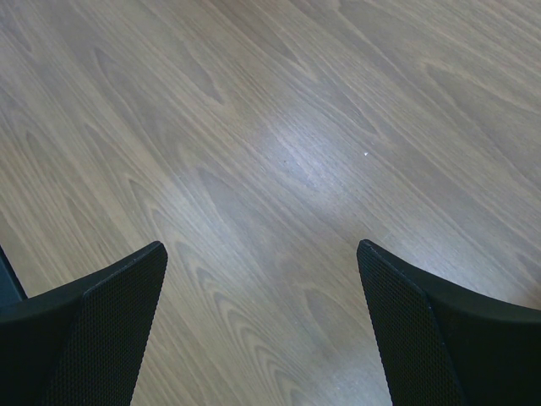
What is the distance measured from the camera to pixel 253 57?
337mm

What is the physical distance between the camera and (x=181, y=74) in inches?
14.12

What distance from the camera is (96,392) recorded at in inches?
3.62

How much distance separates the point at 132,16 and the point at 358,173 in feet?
1.073

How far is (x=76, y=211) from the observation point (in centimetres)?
37.4

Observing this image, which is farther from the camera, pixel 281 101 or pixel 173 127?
pixel 173 127

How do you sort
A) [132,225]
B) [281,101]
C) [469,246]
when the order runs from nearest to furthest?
[469,246], [281,101], [132,225]

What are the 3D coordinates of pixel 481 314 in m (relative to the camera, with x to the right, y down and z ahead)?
(0.043, 0.022, 0.067)

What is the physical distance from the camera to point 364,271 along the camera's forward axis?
139 millimetres

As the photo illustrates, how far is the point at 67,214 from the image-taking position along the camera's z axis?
377mm

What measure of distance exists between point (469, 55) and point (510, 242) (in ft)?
0.523

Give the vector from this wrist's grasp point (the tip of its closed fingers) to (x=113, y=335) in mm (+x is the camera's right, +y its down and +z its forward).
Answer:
(-43, 20, -48)

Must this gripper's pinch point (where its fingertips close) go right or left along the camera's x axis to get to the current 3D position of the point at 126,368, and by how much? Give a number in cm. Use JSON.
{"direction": "left", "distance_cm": 4.3}

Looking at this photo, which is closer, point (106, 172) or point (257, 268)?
point (257, 268)

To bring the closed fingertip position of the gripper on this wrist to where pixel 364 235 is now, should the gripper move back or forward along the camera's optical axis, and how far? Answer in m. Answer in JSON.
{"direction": "forward", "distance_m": 0.135}

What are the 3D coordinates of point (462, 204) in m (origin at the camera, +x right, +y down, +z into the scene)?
(0.153, 0.000, 0.266)

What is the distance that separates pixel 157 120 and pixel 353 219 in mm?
232

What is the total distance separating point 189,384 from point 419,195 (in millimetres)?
269

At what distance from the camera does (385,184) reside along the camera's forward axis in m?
0.285

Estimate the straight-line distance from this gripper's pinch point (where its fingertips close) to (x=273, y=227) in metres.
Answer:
0.158

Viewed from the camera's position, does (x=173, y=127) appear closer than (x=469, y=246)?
No

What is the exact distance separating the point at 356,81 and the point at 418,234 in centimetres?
14.8

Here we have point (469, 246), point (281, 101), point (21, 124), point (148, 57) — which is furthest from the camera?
point (21, 124)

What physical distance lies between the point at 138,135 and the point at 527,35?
37.5cm

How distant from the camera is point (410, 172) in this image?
0.280m

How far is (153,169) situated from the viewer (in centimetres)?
35.2

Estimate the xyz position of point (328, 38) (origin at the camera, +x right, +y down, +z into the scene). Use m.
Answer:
(0.053, -0.160, 0.317)
